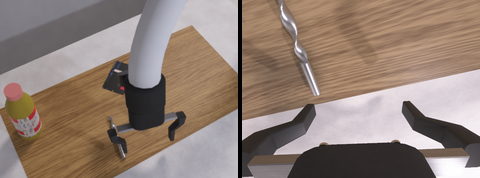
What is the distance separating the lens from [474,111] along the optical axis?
19.3 cm

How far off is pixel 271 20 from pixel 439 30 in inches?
5.53

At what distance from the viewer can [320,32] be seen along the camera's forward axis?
0.334ft

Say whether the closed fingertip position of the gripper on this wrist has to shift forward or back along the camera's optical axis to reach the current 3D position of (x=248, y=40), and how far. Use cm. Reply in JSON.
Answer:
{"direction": "back", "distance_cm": 1.7}

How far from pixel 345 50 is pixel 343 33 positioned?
0.02 meters

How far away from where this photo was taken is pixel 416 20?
0.10 metres

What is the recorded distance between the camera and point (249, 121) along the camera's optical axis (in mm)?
181

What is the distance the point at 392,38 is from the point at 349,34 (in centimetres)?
3.9

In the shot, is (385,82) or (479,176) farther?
(479,176)

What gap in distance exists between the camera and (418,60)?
12.5 cm

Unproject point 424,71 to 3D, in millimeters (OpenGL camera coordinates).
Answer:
(72, 20, -134)

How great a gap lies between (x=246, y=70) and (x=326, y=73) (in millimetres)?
81

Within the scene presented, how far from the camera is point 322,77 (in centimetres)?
13.4

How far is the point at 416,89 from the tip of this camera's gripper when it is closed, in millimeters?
82

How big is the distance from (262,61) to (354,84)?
95 millimetres

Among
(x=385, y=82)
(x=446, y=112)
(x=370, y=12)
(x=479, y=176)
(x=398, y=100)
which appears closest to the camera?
(x=370, y=12)

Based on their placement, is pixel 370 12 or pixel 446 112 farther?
pixel 446 112

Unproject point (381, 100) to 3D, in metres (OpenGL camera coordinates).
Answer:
(0.028, -0.016, -0.164)

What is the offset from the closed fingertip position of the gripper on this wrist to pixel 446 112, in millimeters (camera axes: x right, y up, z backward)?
(138, -19, -71)

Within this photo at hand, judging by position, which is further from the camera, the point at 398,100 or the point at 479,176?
the point at 479,176

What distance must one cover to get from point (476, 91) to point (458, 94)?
0.93 inches

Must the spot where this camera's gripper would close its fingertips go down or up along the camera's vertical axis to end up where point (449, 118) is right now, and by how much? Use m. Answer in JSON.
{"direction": "down", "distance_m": 0.030}

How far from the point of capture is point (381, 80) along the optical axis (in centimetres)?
13.9

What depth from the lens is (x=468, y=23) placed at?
103mm

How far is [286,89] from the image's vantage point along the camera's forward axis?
0.14 metres

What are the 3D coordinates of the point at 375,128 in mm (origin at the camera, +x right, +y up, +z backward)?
(26, -70, -212)

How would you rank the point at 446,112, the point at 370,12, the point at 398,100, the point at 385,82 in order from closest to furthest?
the point at 370,12 → the point at 385,82 → the point at 398,100 → the point at 446,112
